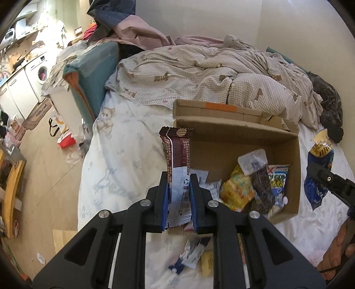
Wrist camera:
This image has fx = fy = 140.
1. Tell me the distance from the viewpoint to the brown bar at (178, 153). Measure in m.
0.109 metres
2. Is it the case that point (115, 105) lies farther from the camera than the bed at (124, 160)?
yes
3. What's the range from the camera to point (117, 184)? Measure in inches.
11.3 inches
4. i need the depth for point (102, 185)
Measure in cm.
28.3 centimetres
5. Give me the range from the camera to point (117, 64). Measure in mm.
585 millimetres
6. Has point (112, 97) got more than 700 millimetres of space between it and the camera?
no
